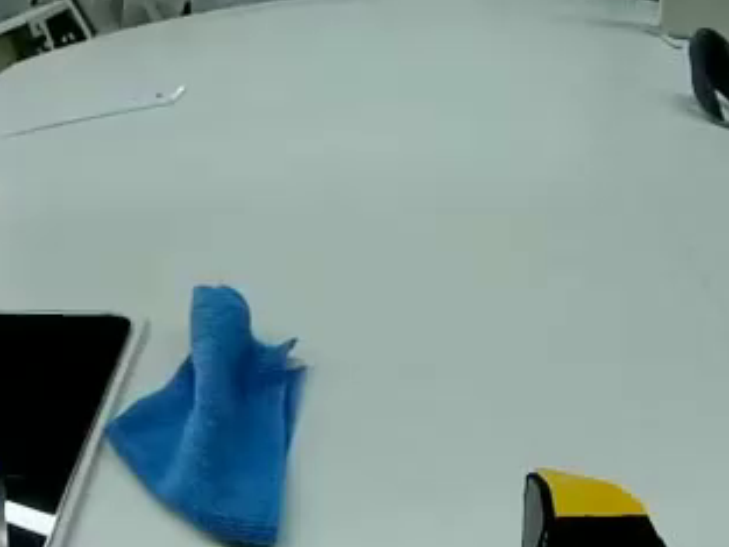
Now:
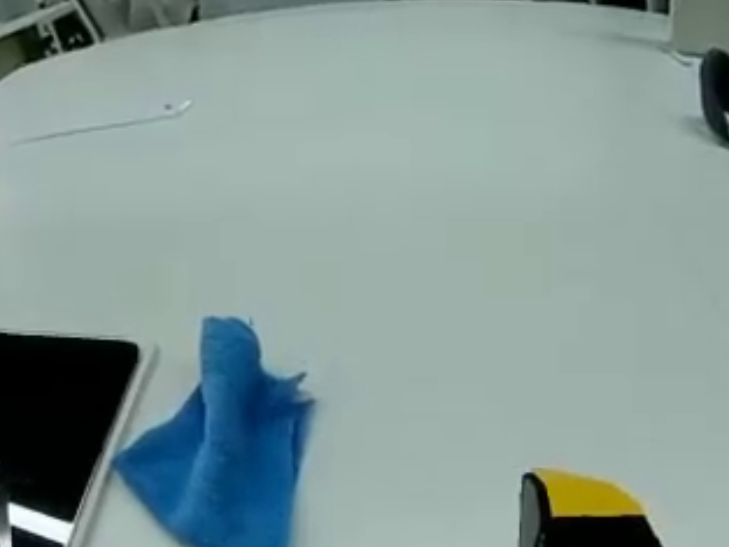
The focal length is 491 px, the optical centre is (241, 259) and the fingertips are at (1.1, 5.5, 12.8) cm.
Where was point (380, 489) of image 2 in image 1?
[374, 457]
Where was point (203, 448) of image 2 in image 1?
[193, 414]
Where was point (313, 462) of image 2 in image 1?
[305, 428]
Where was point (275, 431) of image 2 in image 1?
[266, 398]
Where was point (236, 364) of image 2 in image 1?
[226, 330]
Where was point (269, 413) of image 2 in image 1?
[258, 380]
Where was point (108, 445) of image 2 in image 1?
[99, 416]
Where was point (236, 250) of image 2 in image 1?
[226, 227]
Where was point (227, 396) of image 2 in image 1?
[217, 360]
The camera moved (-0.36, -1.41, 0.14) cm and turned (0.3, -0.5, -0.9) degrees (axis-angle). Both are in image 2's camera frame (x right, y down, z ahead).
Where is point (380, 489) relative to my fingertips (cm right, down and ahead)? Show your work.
Match in image 1: (374, 457)
Lens distortion: too large to triangulate
Depth ≈ 18.6 cm
Right of the camera ≈ 5.9 cm
Down from the camera ≈ 9.8 cm
Offset = (right, down, depth) − fingertips = (5.9, 9.8, 18.6) − (1.1, 5.5, 12.8) = (4.8, 4.3, 5.8) cm
Is that point where the fingertips would close? no
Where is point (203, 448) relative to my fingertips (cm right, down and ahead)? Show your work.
Match in image 1: (193, 414)
Lens distortion: too large to triangulate
Depth ≈ 20.0 cm
Right of the camera ≈ -1.6 cm
Down from the camera ≈ 8.2 cm
Offset = (right, down, depth) − fingertips = (-1.6, 8.2, 20.0) − (1.1, 5.5, 12.8) = (-2.7, 2.7, 7.2) cm
Is that point where the fingertips would close? no
